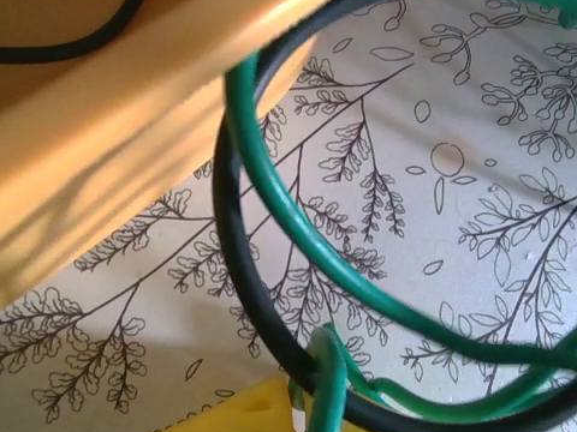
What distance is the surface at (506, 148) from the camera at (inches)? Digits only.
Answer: 4.7
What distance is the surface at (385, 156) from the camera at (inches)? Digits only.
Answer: 4.5
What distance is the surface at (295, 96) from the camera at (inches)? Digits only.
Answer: 4.5
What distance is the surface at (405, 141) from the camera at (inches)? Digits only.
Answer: 4.6
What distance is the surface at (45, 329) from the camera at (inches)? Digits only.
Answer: 3.6
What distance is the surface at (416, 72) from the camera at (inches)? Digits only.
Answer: 4.8
